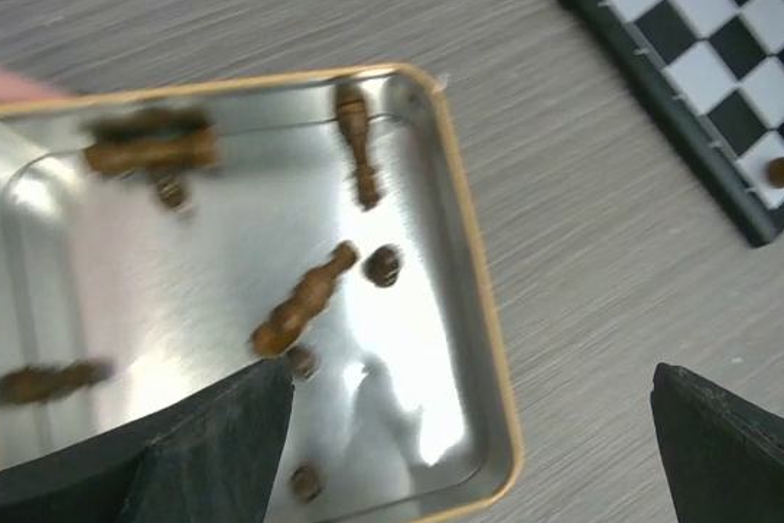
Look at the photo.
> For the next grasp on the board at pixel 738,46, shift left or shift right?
right
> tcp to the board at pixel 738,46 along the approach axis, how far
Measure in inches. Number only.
9.8
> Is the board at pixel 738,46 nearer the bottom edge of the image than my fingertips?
no
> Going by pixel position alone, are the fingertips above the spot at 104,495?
yes
